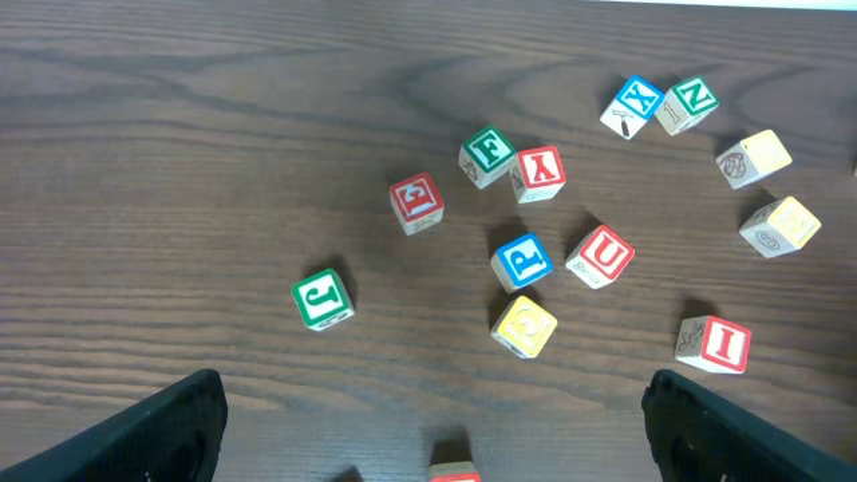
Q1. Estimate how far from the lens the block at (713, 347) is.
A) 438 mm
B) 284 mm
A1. B)

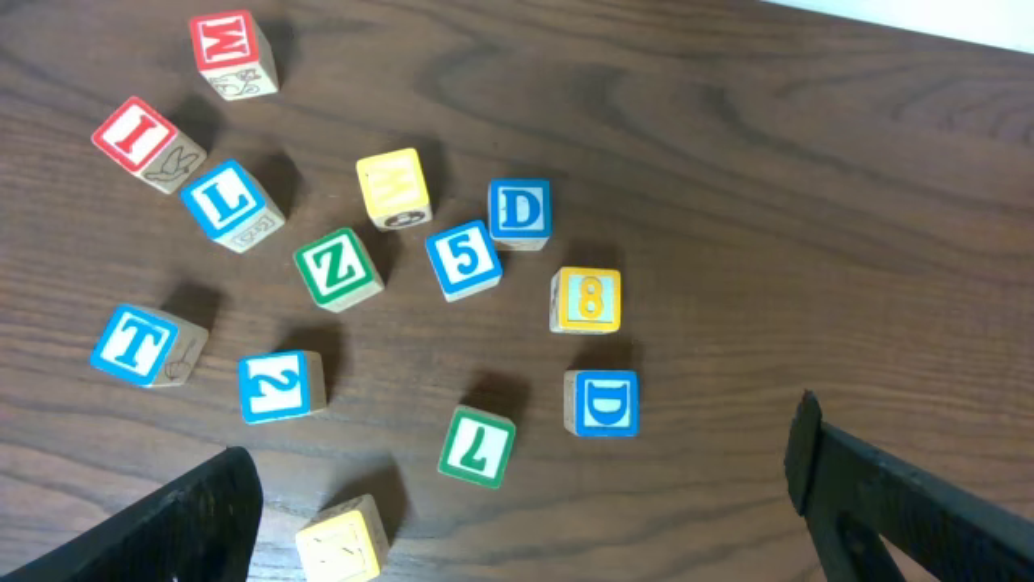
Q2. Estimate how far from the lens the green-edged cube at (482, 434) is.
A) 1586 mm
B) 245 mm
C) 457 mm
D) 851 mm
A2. B)

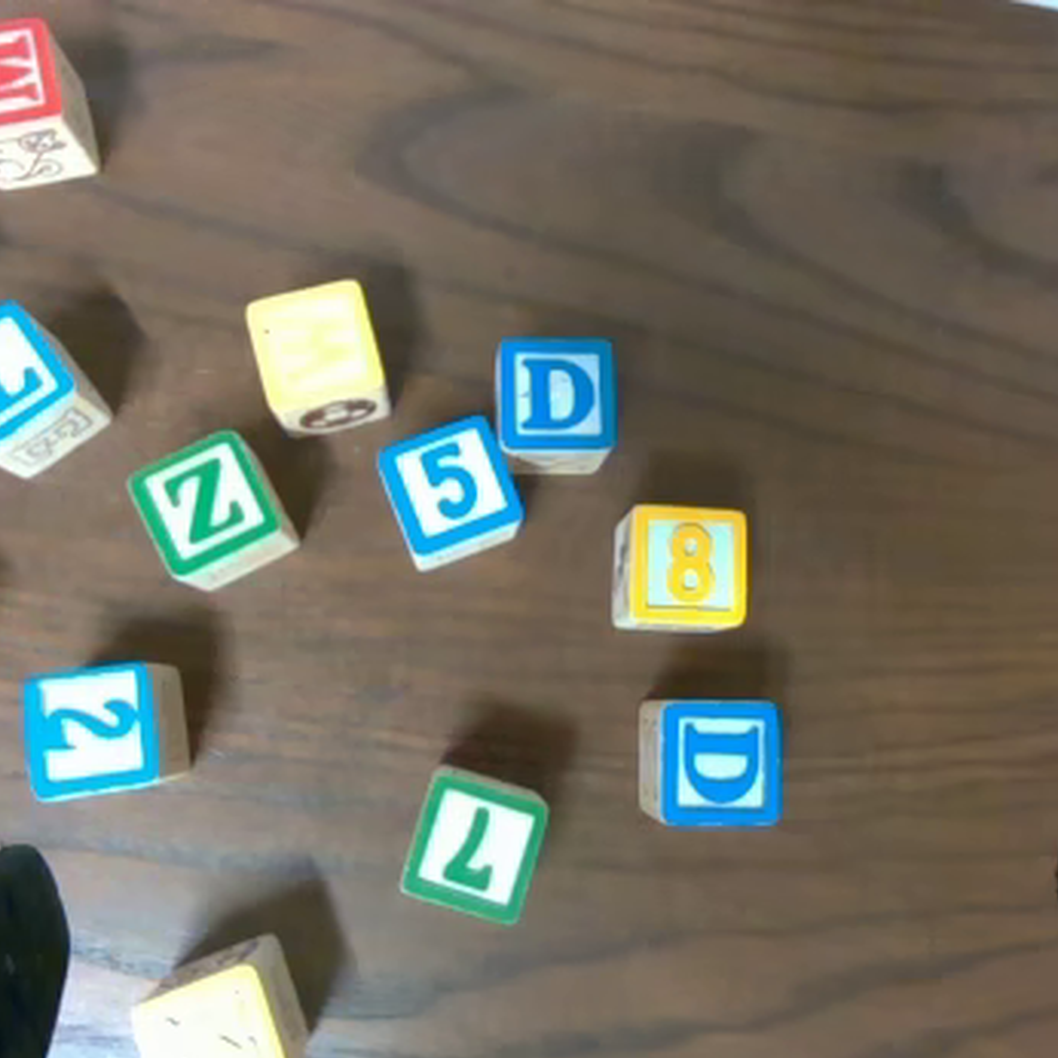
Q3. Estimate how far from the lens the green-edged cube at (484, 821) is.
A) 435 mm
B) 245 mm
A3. B)

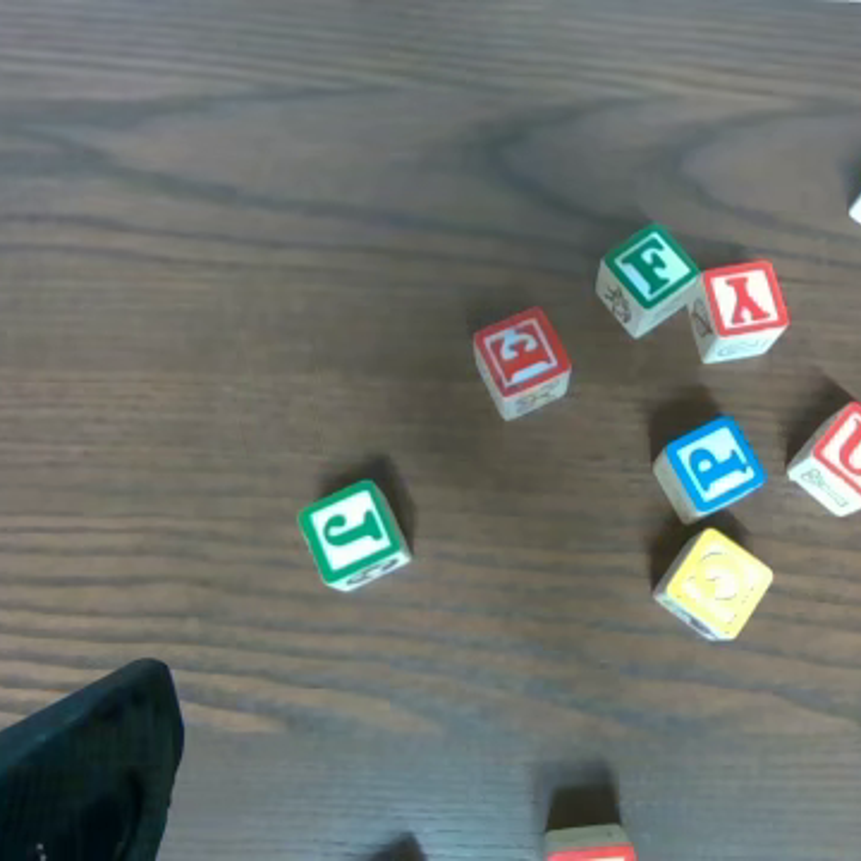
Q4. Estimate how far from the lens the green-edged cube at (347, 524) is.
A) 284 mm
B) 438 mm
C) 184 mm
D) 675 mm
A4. A)

